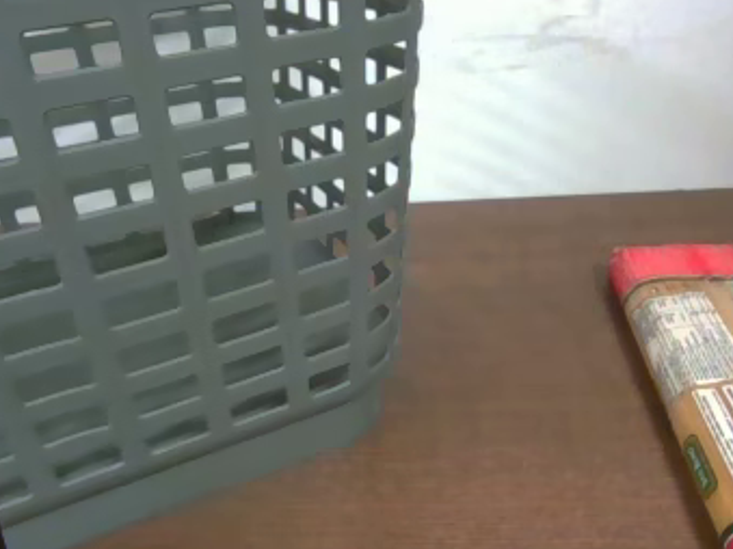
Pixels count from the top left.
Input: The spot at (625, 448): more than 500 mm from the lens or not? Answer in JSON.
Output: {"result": false}
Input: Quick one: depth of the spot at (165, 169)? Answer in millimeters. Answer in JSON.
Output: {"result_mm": 232}
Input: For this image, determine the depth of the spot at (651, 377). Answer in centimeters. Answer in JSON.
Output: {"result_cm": 37.2}
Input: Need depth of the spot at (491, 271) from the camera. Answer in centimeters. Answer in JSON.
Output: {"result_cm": 50.3}
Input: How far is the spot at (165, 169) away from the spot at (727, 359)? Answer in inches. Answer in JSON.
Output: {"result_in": 11.2}
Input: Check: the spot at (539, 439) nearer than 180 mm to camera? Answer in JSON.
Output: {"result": false}
